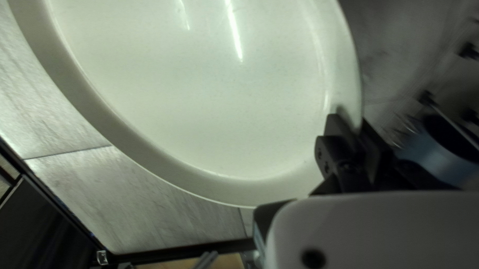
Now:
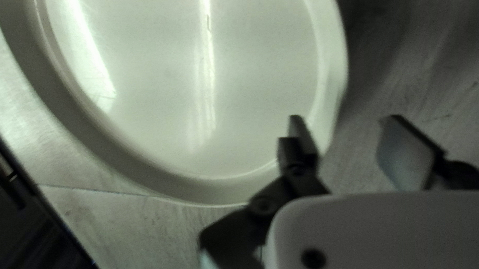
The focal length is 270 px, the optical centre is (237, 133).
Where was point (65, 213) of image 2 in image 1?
[55, 185]
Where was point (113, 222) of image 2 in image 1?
[99, 181]
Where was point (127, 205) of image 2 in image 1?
[106, 158]
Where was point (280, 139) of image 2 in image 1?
on the gripper
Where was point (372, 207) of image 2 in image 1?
on the gripper
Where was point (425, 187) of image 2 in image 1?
on the gripper
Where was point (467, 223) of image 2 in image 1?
on the gripper
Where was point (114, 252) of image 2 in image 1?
[107, 215]
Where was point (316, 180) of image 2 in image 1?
on the gripper
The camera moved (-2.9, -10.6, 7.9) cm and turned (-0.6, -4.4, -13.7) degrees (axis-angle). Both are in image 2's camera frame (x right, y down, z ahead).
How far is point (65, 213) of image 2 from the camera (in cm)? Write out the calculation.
Same point in image 1: (55, 185)
Lens distortion: small
Without the rotation = (55, 185) rotated by (0.6, 4.4, 13.7) degrees = (77, 140)
Shift in y = 140 − 213 = -73 px
Pixels from centre = 140 − 133 = 7 px
Depth = (focal length × move down − pixels from centre × move ahead) ÷ shift = (270 × (-10.6) − 7 × 7.9) ÷ (-73) = (-2862 − 55.3) ÷ (-73) = -2917.3 ÷ (-73) = 40.0 cm
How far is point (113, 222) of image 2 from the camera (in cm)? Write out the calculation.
Same point in image 1: (99, 181)
Lens distortion: small
Without the rotation = (99, 181) rotated by (0.6, 4.4, 13.7) degrees = (117, 146)
Shift in y = 146 − 222 = -76 px
Pixels from centre = 146 − 133 = 13 px
Depth = (focal length × move down − pixels from centre × move ahead) ÷ shift = (270 × (-10.6) − 13 × 7.9) ÷ (-76) = (-2862 − 102.7) ÷ (-76) = -2964.7 ÷ (-76) = 39.0 cm
